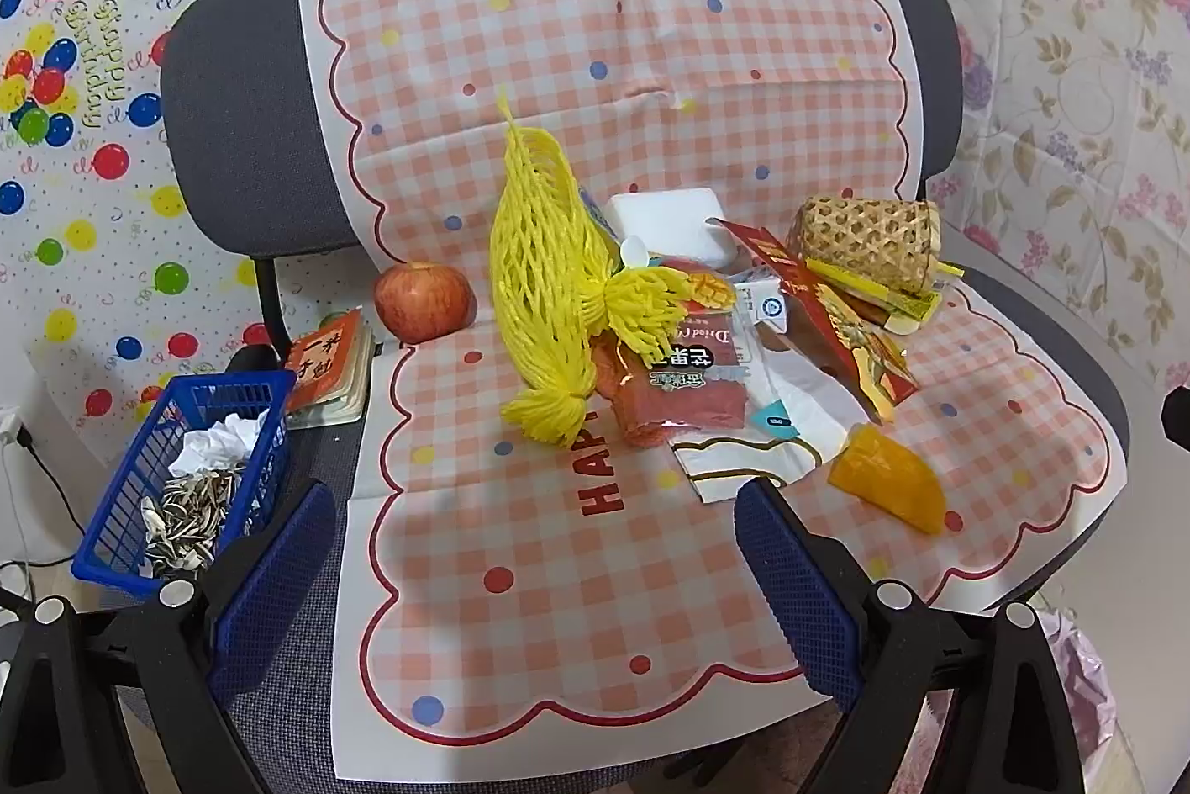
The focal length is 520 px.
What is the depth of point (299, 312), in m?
0.595
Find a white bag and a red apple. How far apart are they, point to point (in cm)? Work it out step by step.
White bag: at (764, 443), depth ≈ 27.3 cm
Red apple: at (421, 302), depth ≈ 40.7 cm
Offset across the image ≈ 23.8 cm
Depth offset = 40.7 - 27.3 = 13.4 cm
Distance = √(offset across the image² + depth offset²) = √(23.8² + 13.4²) = 27.3 cm
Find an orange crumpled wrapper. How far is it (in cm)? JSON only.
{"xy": [890, 477], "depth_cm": 23.3}
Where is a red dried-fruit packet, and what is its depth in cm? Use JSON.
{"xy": [688, 384], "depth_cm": 27.5}
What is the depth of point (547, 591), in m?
0.232
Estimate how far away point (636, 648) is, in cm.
20.0
